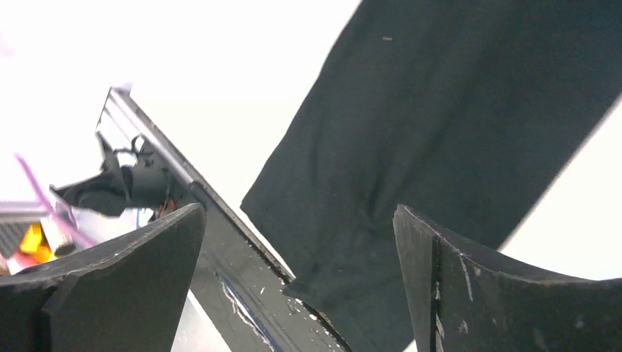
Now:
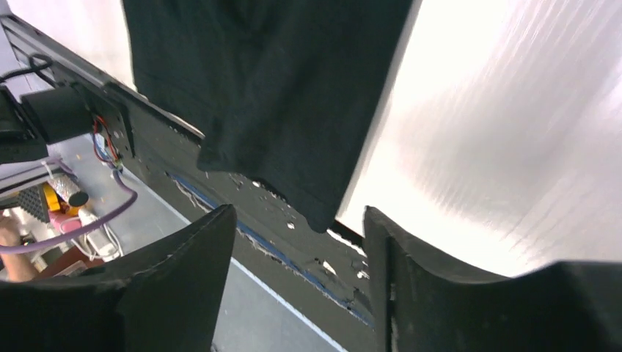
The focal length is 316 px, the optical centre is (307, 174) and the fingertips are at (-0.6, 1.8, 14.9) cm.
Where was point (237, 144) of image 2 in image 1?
[334, 290]
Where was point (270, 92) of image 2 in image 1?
[382, 272]
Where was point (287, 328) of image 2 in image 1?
out of view
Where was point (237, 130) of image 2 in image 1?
[339, 281]
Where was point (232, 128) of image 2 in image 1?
[333, 277]
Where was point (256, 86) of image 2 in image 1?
[372, 261]
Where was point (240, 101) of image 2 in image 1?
[345, 260]
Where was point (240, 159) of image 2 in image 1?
[326, 299]
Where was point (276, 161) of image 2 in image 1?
[352, 309]
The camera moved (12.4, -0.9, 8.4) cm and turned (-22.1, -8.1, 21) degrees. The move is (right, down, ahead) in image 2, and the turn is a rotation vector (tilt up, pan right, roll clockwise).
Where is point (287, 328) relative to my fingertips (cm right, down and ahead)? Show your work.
Same point in image 1: out of view, so can't triangulate
Estimated depth ~ 33.2 cm
Right of the camera ~ -2.1 cm
Down from the camera ~ 16.4 cm
Offset = (right, down, depth) - fingertips = (-2.1, 16.4, 33.2) - (-0.6, 1.8, 14.9) = (-1.5, 14.6, 18.3) cm
Between the fingers? no
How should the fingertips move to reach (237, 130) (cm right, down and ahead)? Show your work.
Same point in image 1: (339, 281)
Lens distortion: small
With the camera's turn undone = (339, 281) rotated by (22.1, 8.1, -21) degrees = (396, 133)
Shift in x = 396 - 237 = 159 px
Pixels from centre = 396 - 307 = 89 px
Depth = (focal length * move right - pixels from centre * move ahead) / shift = (316 * 12.4 - 89 * 8.4) / 159 = (3918.4 - 747.6) / 159 = 3170.8 / 159 = 19.9 cm
Right of the camera = (x - centre x) * depth / focal length = (237 - 307) * 19.9 / 316 = -4.4 cm
Down from the camera = (y - centre y) * depth / focal length = (130 - 174) * 19.9 / 316 = -2.8 cm
Offset = (right, down, depth) - fingertips = (-4.4, -2.8, 19.9) - (-0.6, 1.8, 14.9) = (-3.8, -4.6, 5.0) cm
Between the fingers? no
